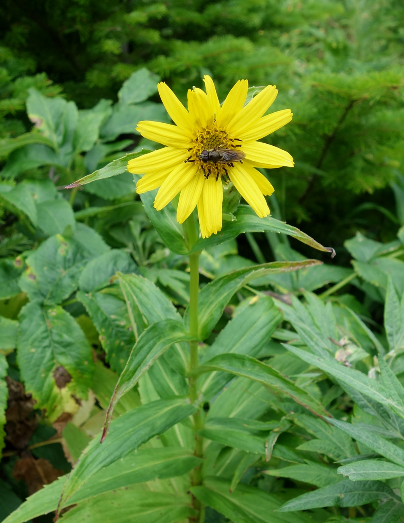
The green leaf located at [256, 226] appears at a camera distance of 178 mm.
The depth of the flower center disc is 172 mm.
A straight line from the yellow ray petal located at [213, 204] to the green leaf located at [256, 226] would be 17 mm long.
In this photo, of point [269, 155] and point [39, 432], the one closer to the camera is point [269, 155].
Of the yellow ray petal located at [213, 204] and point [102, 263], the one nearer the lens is the yellow ray petal located at [213, 204].
